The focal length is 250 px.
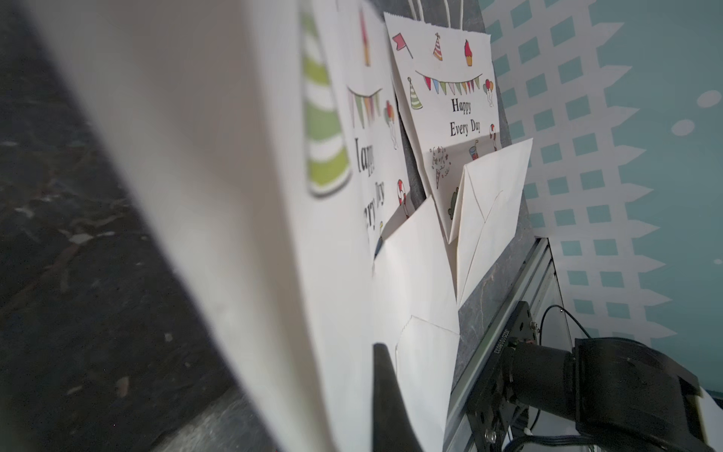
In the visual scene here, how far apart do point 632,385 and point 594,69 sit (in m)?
0.433

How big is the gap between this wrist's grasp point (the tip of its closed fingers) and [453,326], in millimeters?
174

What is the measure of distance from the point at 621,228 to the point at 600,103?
0.202 metres

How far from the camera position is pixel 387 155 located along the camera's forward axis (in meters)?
0.202

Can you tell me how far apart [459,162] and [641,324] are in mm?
497

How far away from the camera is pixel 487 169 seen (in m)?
0.245

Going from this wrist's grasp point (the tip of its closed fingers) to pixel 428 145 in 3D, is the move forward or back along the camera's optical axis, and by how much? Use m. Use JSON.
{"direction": "forward", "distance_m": 0.146}

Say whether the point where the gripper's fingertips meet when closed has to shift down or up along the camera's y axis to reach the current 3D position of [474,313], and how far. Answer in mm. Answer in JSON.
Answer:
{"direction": "down", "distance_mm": 48}

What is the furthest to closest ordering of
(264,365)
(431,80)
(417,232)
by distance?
(431,80)
(417,232)
(264,365)

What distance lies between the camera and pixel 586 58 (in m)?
0.411

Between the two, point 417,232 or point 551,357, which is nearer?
point 417,232

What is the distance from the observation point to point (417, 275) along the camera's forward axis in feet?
0.669

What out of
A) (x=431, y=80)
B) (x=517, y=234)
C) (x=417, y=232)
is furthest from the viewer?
(x=517, y=234)

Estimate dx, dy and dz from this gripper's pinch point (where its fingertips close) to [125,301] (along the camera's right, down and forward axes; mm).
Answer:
(-95, -20, 5)

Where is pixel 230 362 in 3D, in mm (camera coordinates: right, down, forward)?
(-64, 64, 121)

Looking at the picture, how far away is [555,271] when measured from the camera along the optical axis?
20.66 inches

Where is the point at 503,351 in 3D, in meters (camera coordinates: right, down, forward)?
(0.159, 0.143, 0.291)

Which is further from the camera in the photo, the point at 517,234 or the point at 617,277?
the point at 617,277

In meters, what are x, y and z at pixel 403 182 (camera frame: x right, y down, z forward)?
(0.033, -0.030, 0.217)

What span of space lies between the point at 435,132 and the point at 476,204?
77 mm

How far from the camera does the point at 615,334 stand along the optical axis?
1.607 ft

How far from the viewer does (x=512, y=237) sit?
0.390 m

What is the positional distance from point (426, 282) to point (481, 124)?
0.223 meters

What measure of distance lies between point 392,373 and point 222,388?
0.306ft

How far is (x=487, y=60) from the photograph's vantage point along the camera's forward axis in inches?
13.64

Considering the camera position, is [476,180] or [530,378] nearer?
[476,180]

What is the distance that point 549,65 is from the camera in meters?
0.446
